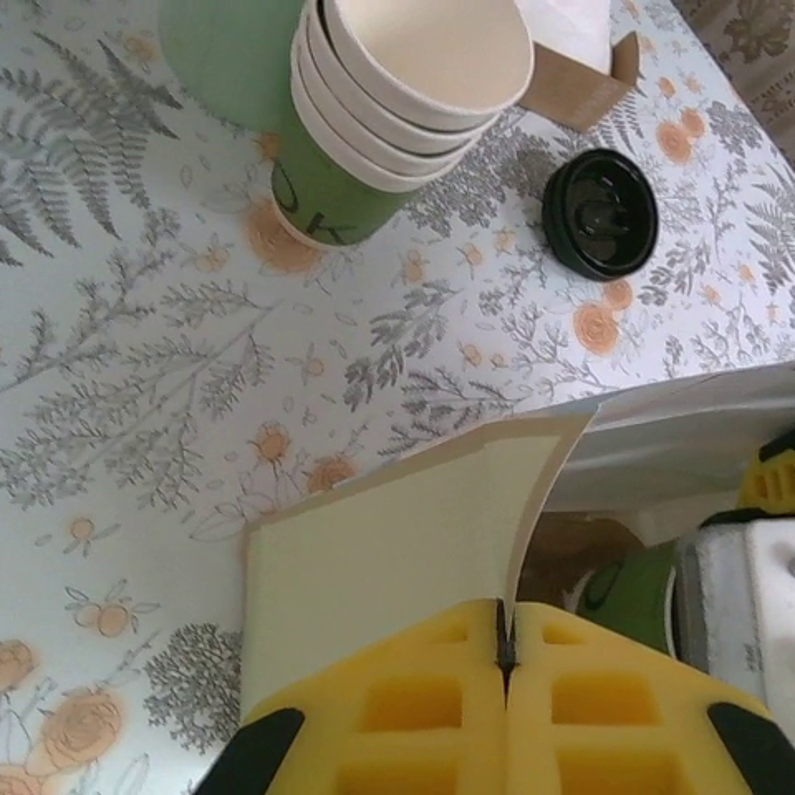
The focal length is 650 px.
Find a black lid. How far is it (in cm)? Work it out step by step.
Pixel: (598, 206)
Edge pixels: (584, 153), (615, 279)
Apparent size = sqrt((615 - 584)^2 + (279 - 153)^2) = 130 px
Physical size: about 8.8 cm
Depth = focal length * physical size / apparent size = 650 * 8.8 / 130 = 44.0 cm
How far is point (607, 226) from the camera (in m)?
0.47
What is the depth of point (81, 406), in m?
0.29
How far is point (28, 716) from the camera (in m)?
0.26
